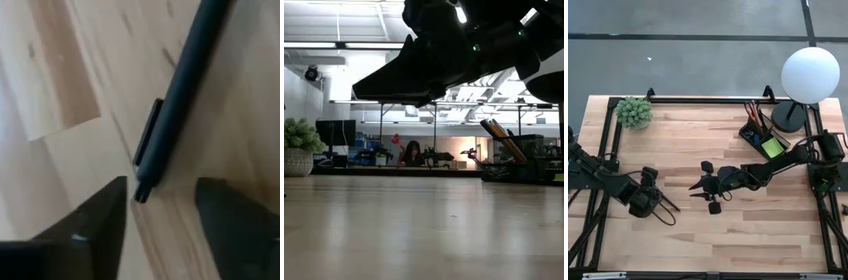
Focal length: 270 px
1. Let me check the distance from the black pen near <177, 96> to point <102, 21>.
1.8 inches
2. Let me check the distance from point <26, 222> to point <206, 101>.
4.4 inches
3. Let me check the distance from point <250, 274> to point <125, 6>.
4.0 inches
